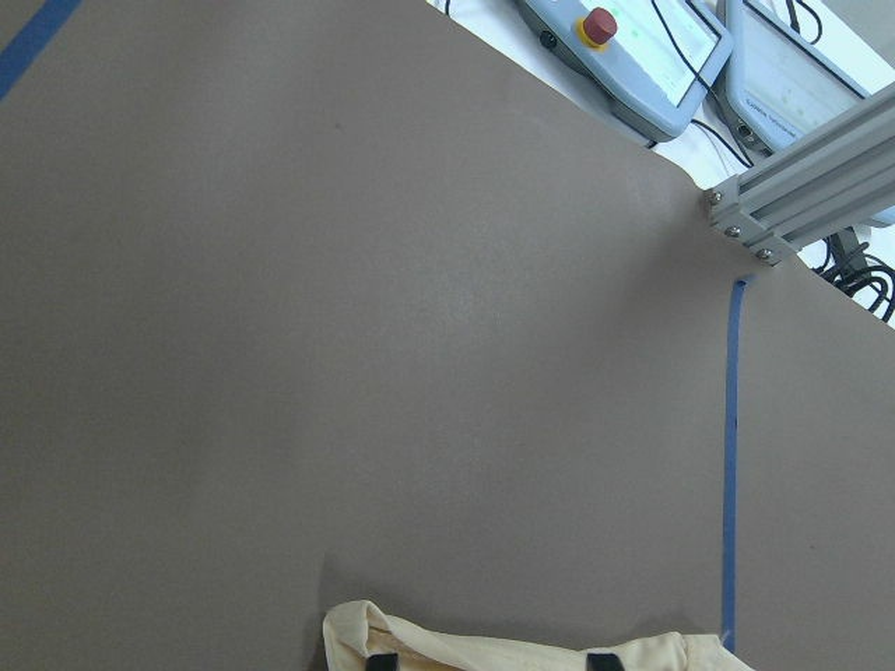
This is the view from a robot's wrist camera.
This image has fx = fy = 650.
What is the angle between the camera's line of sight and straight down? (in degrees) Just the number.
36
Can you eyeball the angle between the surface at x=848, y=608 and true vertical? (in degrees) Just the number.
90
